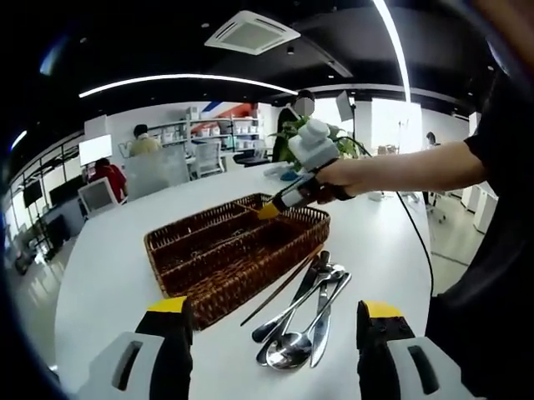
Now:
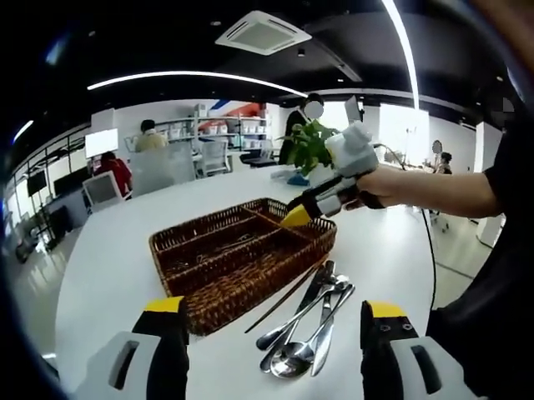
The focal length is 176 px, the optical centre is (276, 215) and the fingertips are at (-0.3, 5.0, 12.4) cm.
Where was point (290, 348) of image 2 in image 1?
[286, 339]
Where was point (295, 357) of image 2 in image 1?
[292, 347]
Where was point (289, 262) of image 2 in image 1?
[282, 252]
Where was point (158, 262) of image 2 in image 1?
[153, 259]
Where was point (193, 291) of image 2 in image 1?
[188, 286]
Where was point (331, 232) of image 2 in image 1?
[325, 222]
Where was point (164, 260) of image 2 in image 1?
[159, 257]
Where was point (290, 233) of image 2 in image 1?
[284, 225]
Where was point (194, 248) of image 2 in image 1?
[188, 245]
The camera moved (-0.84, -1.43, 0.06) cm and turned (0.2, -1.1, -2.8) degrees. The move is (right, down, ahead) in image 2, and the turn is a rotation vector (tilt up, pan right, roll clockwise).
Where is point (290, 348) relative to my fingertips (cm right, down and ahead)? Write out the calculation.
Match in image 1: (286, 339)
Lens distortion: too large to triangulate
Depth ≈ 15.5 cm
Right of the camera ≈ 1.5 cm
Down from the camera ≈ 14.8 cm
From the fingertips = (right, down, depth) - fingertips = (1.5, 14.8, 15.5) - (-0.3, 5.0, 12.4) = (1.8, 9.8, 3.1) cm
Would the fingertips close on that exact spot? no
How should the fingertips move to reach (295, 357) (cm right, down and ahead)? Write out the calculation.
Match in image 1: (292, 347)
Lens distortion: too large to triangulate
Depth ≈ 14.2 cm
Right of the camera ≈ 2.0 cm
Down from the camera ≈ 15.0 cm
From the fingertips = (right, down, depth) - fingertips = (2.0, 15.0, 14.2) - (-0.3, 5.0, 12.4) = (2.3, 10.0, 1.8) cm
Would the fingertips close on that exact spot? no
